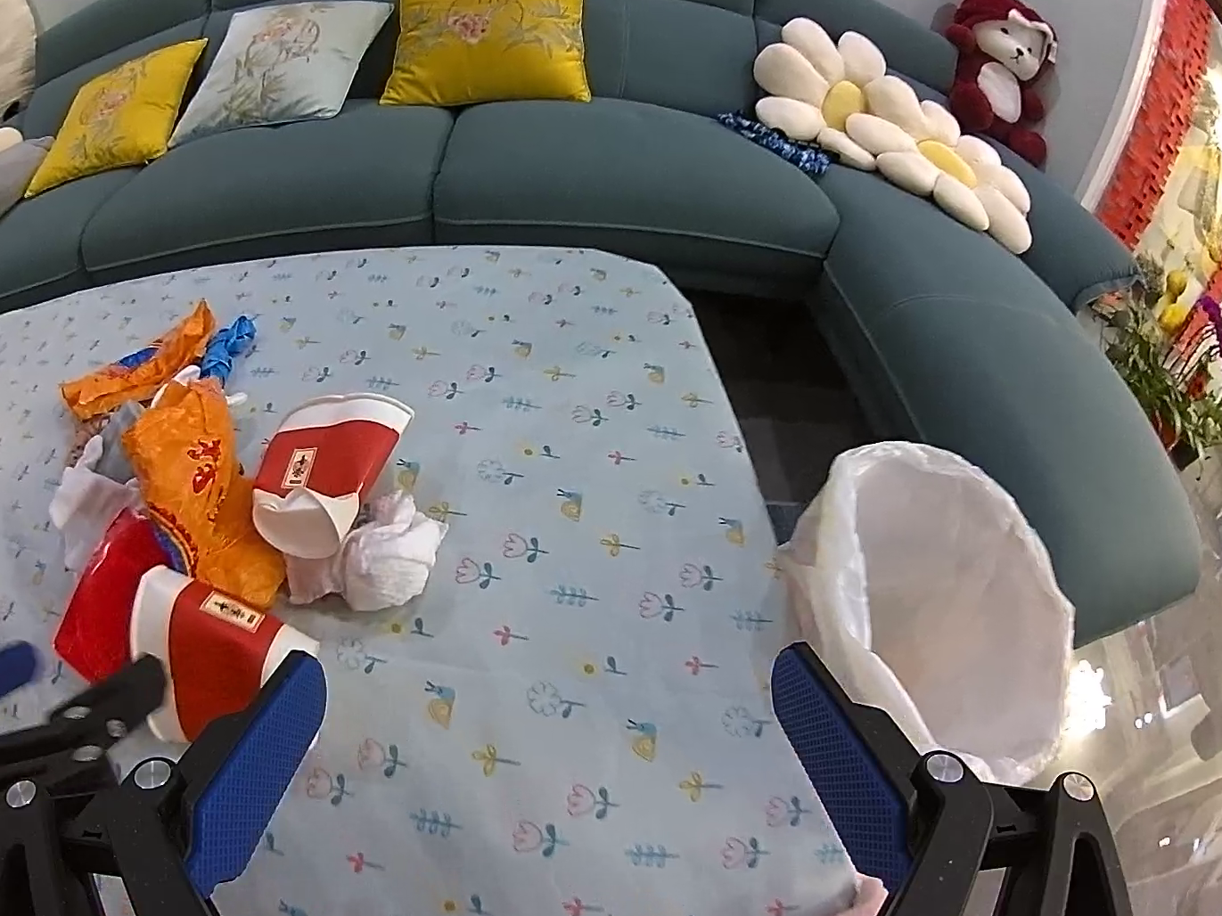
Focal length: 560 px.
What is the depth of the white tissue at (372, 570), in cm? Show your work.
Physical size ≈ 4.1 cm
Edges: (349, 533), (394, 605)
Apparent size = √((394 − 349)² + (605 − 533)²) = 85 px
Depth = focal length × physical size ÷ apparent size = 560 × 4.1 ÷ 85 = 27.0 cm
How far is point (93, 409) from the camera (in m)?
0.298
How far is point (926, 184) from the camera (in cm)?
86.8
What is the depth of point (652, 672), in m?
0.264
